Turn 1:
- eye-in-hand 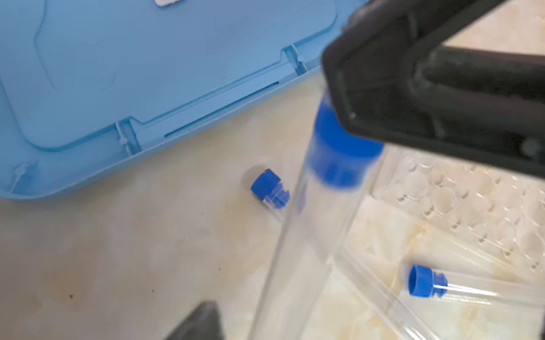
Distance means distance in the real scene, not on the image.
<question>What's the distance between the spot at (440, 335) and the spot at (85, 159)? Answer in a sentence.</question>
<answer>The spot at (440, 335) and the spot at (85, 159) are 21.9 centimeters apart.</answer>
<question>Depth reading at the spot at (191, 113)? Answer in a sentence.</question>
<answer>The spot at (191, 113) appears at a camera distance of 26.6 centimeters.</answer>
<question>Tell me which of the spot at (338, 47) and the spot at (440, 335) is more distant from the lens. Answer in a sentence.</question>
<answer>When the spot at (338, 47) and the spot at (440, 335) are compared by camera distance, the farther is the spot at (440, 335).</answer>
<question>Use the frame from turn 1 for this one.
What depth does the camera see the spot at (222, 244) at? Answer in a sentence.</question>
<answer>The spot at (222, 244) appears at a camera distance of 25.6 centimeters.</answer>
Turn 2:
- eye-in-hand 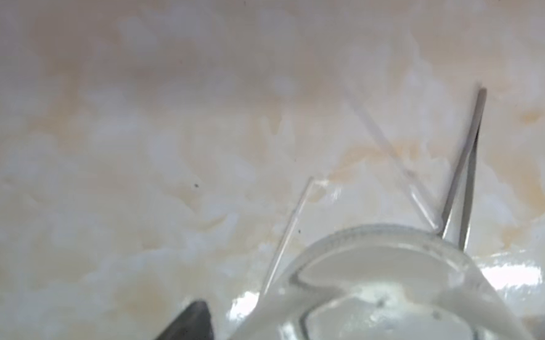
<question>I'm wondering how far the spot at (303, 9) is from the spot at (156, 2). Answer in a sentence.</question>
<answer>Going straight from the spot at (156, 2) to the spot at (303, 9) covers 7.9 centimeters.</answer>
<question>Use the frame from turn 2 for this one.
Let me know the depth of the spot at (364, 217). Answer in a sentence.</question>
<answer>The distance from the camera to the spot at (364, 217) is 25.1 centimeters.</answer>
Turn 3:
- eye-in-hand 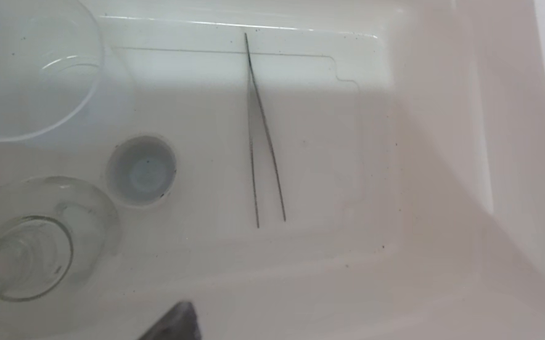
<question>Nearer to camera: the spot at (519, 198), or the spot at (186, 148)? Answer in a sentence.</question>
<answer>Looking at the spot at (519, 198) and the spot at (186, 148), the camera sits closer to the spot at (519, 198).</answer>
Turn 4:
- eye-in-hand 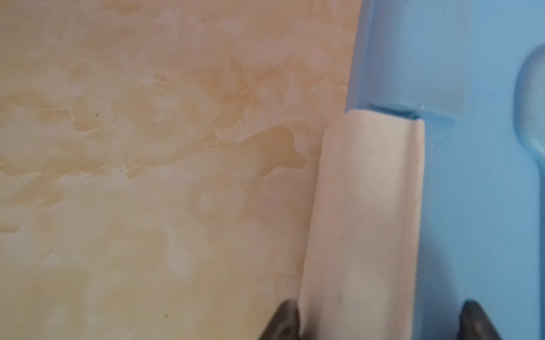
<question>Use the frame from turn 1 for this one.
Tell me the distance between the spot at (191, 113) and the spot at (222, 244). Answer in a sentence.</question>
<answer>The direct distance between the spot at (191, 113) and the spot at (222, 244) works out to 7.4 centimeters.</answer>
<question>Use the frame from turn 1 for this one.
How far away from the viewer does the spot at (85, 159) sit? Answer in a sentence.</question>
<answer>Seen from the camera, the spot at (85, 159) lies at a depth of 26.3 centimeters.</answer>
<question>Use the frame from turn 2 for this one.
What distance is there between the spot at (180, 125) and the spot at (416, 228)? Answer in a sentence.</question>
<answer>Taking depth into account, the spot at (180, 125) and the spot at (416, 228) are 14.8 centimeters apart.</answer>
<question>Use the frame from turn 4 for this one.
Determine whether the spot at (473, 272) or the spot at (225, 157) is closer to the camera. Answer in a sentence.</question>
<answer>Of the spot at (473, 272) and the spot at (225, 157), the one in front from the camera's view is the spot at (473, 272).</answer>
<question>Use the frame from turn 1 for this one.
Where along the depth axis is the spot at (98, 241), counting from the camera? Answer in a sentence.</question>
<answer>The camera is separated from the spot at (98, 241) by 25.8 centimeters.</answer>
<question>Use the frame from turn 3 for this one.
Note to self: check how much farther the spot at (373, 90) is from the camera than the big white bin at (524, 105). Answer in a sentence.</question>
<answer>Relative to the big white bin at (524, 105), the spot at (373, 90) is further back by 13.9 centimeters.</answer>
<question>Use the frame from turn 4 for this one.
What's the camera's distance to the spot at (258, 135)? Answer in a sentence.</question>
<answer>From where the picture was taken, the spot at (258, 135) is about 27.5 centimeters away.</answer>
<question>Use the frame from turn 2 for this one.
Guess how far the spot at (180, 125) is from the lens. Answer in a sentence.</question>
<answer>Seen from the camera, the spot at (180, 125) lies at a depth of 24.9 centimeters.</answer>
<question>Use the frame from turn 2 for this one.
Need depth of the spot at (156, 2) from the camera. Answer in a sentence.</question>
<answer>The spot at (156, 2) sits 23.9 centimeters from the camera.</answer>
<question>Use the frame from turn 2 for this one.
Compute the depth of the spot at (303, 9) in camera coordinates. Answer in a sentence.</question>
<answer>The range from the camera to the spot at (303, 9) is 23.3 centimeters.</answer>
